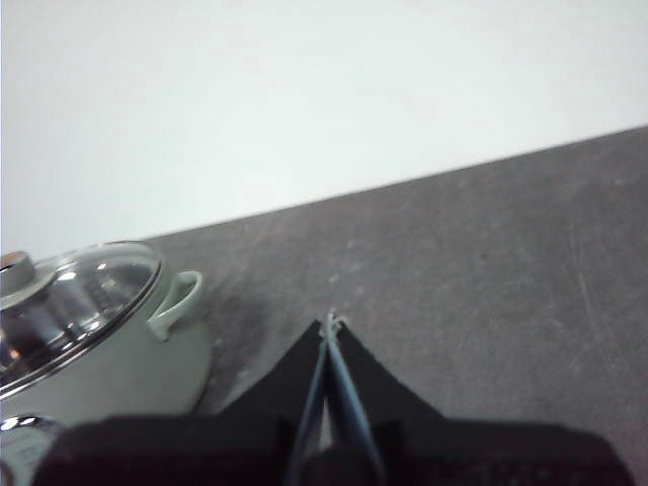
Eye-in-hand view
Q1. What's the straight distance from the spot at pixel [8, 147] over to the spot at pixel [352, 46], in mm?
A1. Looks like 669 mm.

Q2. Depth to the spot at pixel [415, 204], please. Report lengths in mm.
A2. I'd say 705 mm.

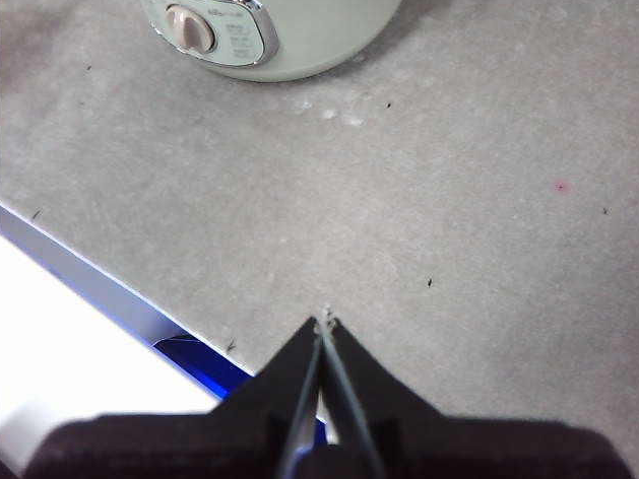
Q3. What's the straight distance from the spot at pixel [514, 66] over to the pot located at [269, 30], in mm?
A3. Looks like 220 mm.

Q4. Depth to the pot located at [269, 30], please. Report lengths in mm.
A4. I'd say 346 mm.

